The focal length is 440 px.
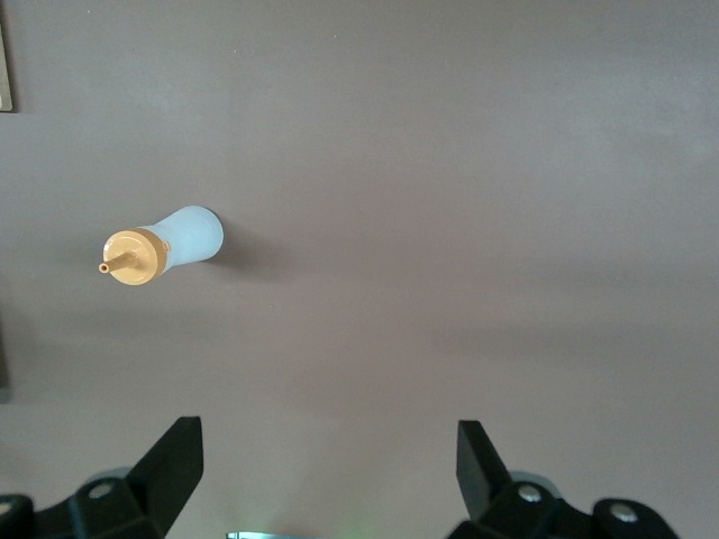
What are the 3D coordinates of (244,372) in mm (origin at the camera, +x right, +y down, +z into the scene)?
(-166, 142, 610)

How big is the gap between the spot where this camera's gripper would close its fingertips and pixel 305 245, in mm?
414

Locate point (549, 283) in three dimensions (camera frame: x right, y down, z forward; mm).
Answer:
(243, 16, 561)

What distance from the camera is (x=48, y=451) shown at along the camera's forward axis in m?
0.655

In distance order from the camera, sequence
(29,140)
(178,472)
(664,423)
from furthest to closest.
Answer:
(664,423)
(29,140)
(178,472)

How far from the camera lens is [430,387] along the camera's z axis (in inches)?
23.76

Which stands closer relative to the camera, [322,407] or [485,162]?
[485,162]

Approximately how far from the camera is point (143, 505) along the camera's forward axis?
0.367 ft

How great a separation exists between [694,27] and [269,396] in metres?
0.691

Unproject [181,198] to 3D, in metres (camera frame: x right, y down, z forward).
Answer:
(-0.231, -0.094, 0.554)

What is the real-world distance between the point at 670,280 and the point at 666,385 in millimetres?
151

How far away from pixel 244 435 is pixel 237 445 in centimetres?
2.1

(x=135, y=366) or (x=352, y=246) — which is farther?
(x=135, y=366)

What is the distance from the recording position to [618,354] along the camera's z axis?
1.904 ft

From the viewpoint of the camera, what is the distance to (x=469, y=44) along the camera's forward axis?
49.7cm

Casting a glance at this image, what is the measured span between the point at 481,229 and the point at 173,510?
19.05 inches

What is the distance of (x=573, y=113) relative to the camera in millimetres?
511

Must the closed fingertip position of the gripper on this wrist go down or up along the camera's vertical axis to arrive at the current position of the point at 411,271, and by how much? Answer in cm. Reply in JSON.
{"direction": "up", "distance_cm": 6.0}

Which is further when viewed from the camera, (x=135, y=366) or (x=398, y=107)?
(x=135, y=366)

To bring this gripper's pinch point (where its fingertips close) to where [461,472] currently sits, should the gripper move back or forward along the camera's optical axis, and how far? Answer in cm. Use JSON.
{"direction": "back", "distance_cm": 2.1}

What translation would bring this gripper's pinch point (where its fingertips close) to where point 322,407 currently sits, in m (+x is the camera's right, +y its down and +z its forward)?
(-0.045, 0.133, 0.454)

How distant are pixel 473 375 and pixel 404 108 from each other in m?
0.362

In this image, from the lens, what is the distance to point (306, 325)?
0.589 metres

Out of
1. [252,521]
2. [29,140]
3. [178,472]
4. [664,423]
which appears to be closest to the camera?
[178,472]

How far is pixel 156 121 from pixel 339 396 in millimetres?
432

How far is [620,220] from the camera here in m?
0.538

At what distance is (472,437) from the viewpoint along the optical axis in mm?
132
